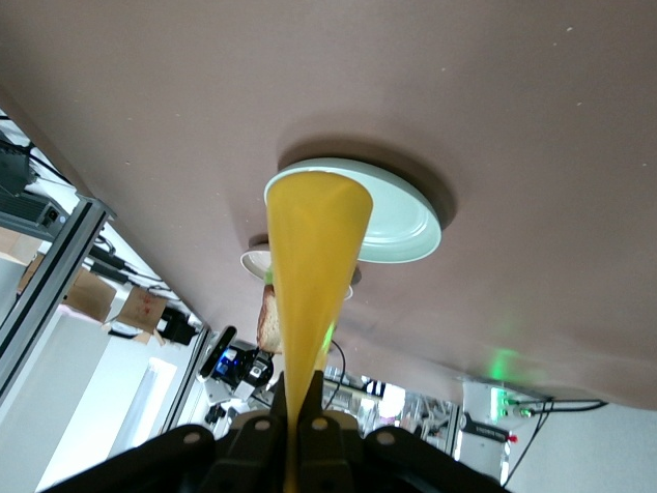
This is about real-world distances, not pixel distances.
The distance separating the point at column 389, row 237 and the point at column 212, row 386 is roughly 51.0 cm.
From the lens, the point at column 212, row 386 is about 78.7 cm away.
The point at column 188, row 283 sits 109.7 cm from the camera.
The z-distance from the camera to the point at column 549, row 375 is 86.8 cm.
The point at column 296, row 117 and the point at column 389, row 237 differ in depth, and the closer of them is the point at column 296, row 117.
